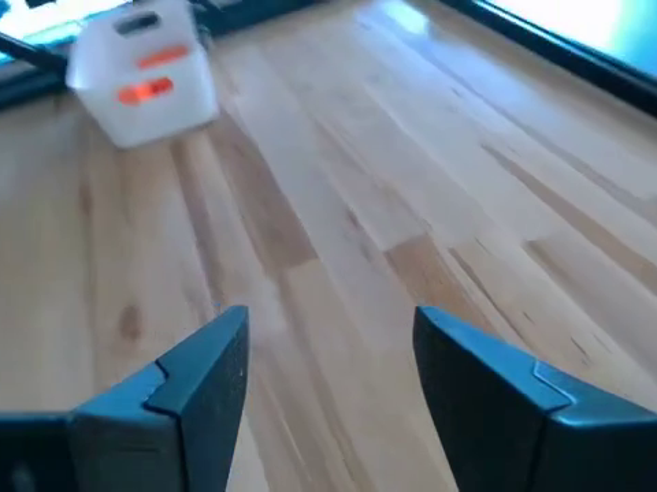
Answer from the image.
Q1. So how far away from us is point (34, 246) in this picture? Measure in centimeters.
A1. The depth is 39.8 centimeters.

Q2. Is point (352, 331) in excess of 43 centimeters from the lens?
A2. no

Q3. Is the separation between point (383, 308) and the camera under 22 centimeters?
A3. no

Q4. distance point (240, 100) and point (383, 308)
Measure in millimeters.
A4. Somewhere around 333 millimeters.

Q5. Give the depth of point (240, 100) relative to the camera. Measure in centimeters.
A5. Roughly 52.5 centimeters from the viewpoint.

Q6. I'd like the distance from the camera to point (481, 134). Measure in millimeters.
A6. About 433 millimeters from the camera.

